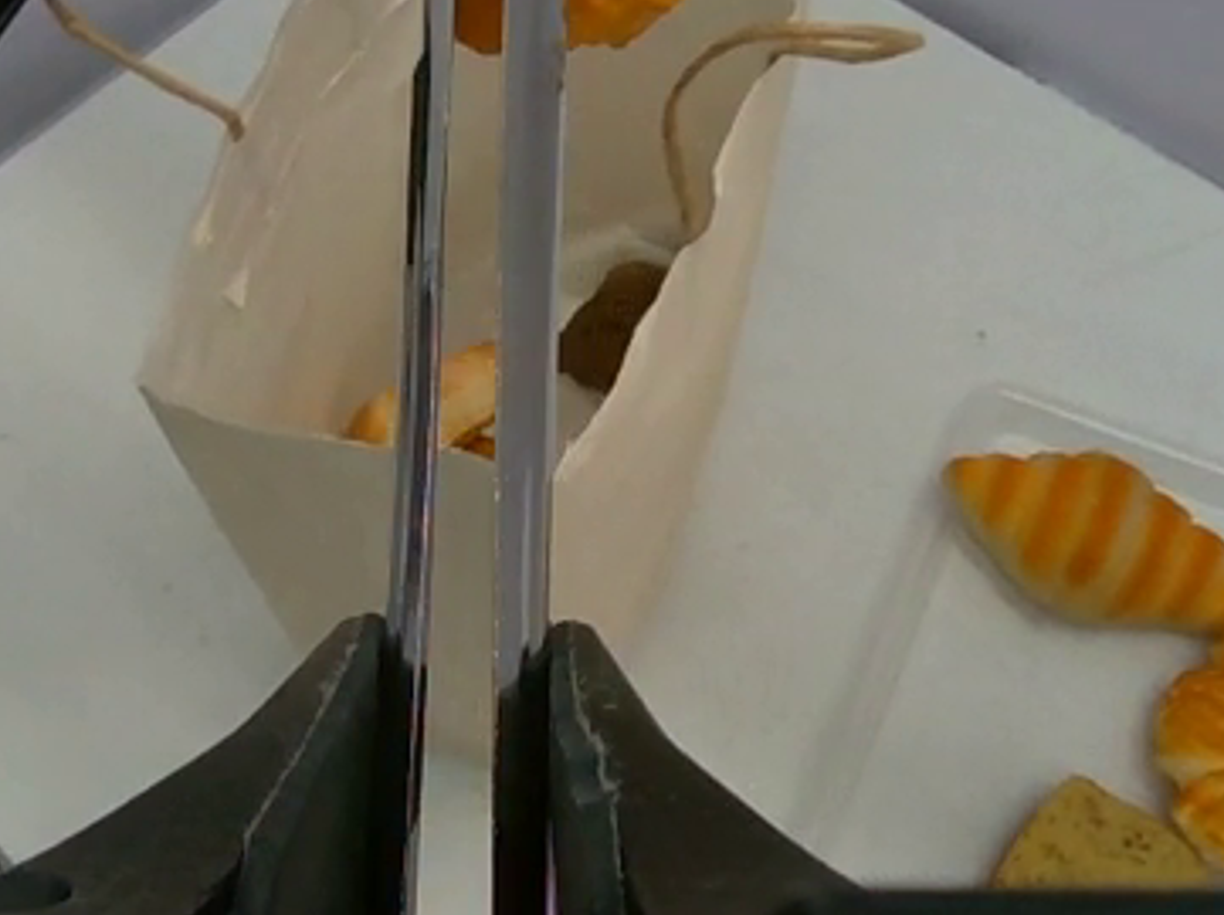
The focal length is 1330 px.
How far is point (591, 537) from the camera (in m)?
0.420
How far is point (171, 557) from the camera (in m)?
0.681
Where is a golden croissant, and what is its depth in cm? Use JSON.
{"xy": [1076, 523], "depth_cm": 60.0}
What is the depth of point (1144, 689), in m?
0.620
